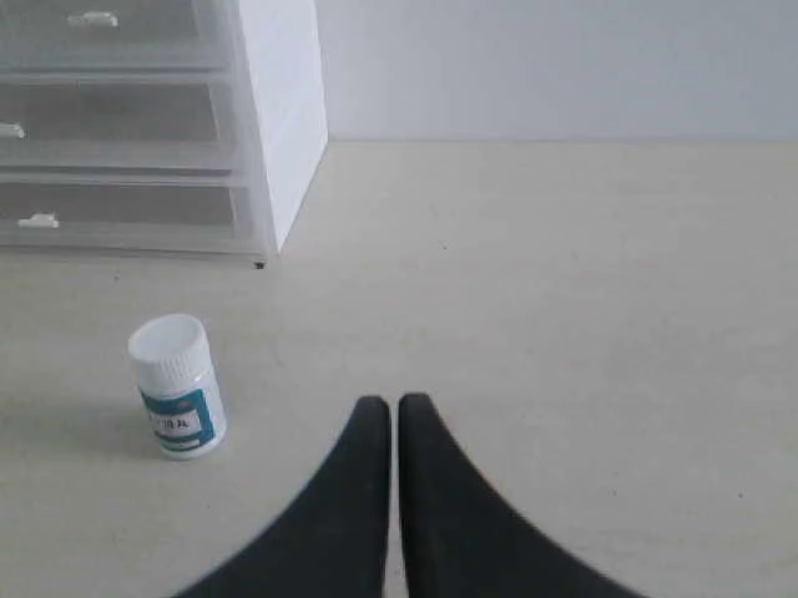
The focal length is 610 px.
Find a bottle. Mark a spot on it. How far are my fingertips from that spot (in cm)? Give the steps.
Where the fingertips would meet: at (394, 435), depth ≈ 12.0 cm
Bottle: at (170, 349), depth ≈ 30.1 cm
Forward = object depth - fingertip depth = 30.1 - 12.0 = 18.1 cm
Right of the fingertips ≈ -11.0 cm
Down from the fingertips ≈ 0.6 cm
Straight-line distance = √(forward² + right² + down²) = √(18.1² + (-11.0)² + 0.6²) = 21.2 cm
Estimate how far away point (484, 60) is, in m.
0.62
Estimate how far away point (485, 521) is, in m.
0.07
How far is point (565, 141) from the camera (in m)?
0.67
